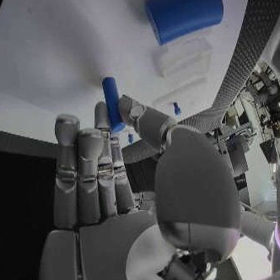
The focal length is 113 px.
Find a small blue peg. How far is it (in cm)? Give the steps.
Pixel: (112, 103)
Edge pixels: (106, 77), (119, 131)
Apparent span = √((119 - 106)² + (131 - 77)²) = 56 px
Real span ≈ 5.6 cm
Distance = focal length · real span / apparent span = 113 · 5.6 / 56 = 11.3 cm
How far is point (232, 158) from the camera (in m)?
1.052
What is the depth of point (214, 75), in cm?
17.0
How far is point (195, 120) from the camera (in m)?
0.387
